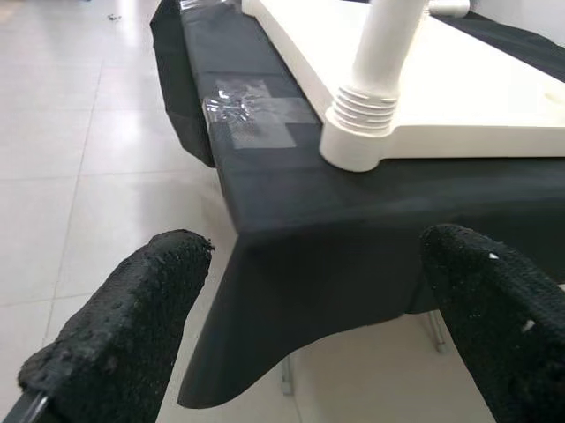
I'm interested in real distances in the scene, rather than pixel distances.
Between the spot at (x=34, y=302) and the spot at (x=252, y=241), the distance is 91.4 cm.
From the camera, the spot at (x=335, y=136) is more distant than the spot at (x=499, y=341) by 20.4 cm.
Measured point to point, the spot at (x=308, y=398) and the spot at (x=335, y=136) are 73.5 cm apart.
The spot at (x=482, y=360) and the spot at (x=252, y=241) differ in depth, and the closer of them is the spot at (x=482, y=360).
